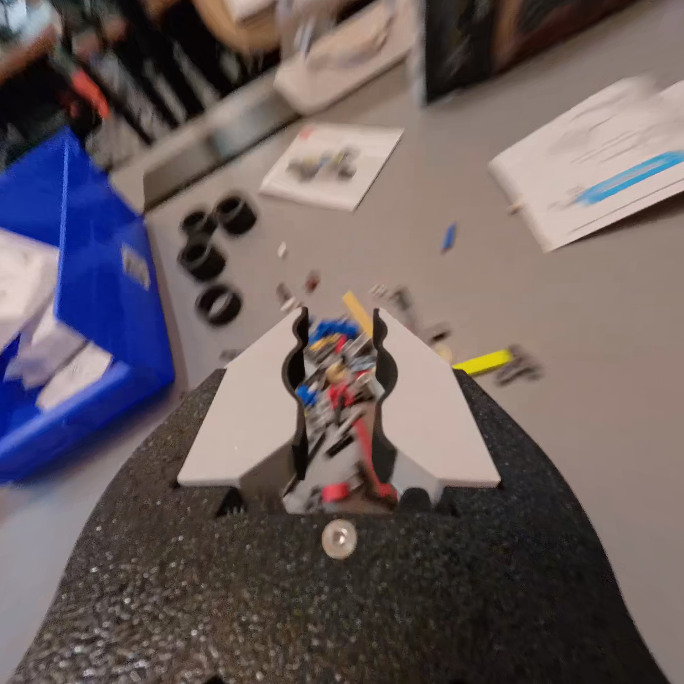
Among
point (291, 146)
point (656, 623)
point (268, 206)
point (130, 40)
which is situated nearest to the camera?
point (656, 623)

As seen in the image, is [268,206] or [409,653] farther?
[268,206]

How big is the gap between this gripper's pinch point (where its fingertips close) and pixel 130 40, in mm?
1678

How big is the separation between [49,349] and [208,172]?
0.286 m

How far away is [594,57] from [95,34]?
1585 millimetres

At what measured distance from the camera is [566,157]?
0.213 meters

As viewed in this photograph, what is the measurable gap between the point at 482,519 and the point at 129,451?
0.918 feet

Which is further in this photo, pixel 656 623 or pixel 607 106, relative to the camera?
pixel 607 106

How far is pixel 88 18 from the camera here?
39.70 inches

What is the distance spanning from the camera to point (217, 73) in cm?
147.3

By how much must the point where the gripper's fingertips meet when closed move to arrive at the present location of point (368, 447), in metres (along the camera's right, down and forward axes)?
(0.017, 0.082, 0.031)

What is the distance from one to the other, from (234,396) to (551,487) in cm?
8.1

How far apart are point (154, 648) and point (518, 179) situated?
0.304m

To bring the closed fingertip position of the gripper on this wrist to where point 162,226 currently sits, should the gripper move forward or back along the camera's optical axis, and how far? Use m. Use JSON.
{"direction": "forward", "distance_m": 0.216}

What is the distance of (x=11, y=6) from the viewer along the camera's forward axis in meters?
1.107

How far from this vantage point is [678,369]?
0.156 metres

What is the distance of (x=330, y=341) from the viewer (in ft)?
0.723

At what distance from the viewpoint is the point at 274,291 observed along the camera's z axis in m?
0.267

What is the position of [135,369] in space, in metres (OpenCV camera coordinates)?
(-0.152, 0.020, 0.212)

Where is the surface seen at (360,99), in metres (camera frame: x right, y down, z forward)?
(0.023, -0.299, 0.354)

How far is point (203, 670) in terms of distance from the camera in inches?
1.46

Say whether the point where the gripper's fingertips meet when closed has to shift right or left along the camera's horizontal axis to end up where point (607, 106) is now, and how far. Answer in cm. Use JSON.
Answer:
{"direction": "right", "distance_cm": 19.3}

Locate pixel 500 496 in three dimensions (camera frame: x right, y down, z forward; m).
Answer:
(0.033, 0.033, 0.061)

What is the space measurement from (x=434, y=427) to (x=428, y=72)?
35.5 centimetres

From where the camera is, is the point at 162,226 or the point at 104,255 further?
the point at 162,226

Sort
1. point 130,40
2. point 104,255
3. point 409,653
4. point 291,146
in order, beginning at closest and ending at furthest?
point 409,653, point 104,255, point 291,146, point 130,40

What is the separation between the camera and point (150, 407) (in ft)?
0.828
